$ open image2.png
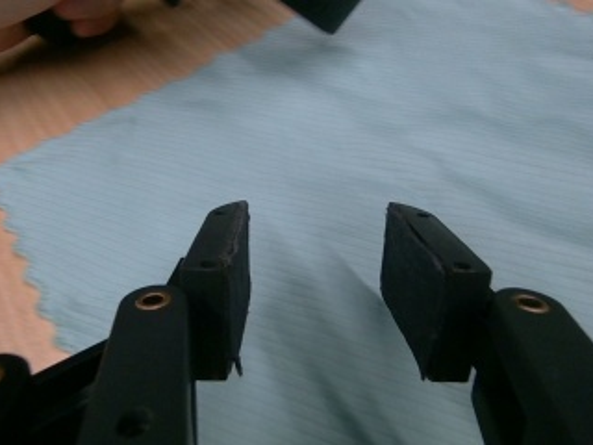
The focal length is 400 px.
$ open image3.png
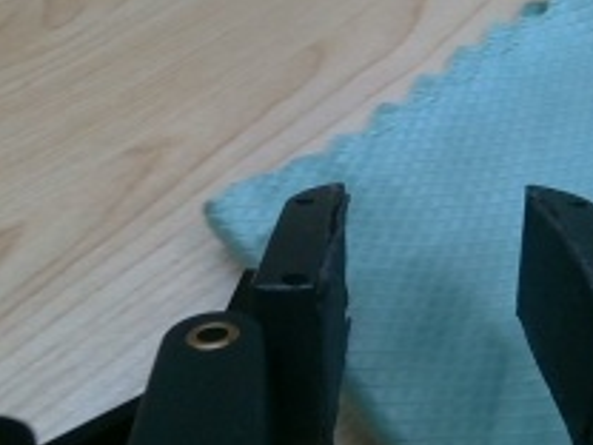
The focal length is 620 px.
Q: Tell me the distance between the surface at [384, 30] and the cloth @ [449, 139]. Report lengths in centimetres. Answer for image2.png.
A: approx 7.6 centimeters
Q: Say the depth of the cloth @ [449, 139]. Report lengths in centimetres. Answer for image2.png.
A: 14.9 centimeters.
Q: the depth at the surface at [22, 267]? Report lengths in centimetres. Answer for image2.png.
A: The camera is 13.1 centimeters from the surface at [22, 267].
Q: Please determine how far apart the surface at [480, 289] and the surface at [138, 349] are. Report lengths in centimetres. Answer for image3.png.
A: Straight line: 6.8 centimeters.
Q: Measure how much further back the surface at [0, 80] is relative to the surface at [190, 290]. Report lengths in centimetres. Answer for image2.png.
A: Around 12.2 centimeters, I think.
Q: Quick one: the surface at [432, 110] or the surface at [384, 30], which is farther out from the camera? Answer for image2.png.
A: Farther: the surface at [384, 30]
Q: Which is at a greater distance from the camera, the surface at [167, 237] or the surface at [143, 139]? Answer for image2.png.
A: Looks like the surface at [143, 139].
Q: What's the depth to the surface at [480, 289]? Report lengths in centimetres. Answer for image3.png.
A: It's roughly 10.5 centimeters from the lens.
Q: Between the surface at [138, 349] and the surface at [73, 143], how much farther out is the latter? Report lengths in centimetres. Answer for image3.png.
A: Something like 2.7 centimeters.
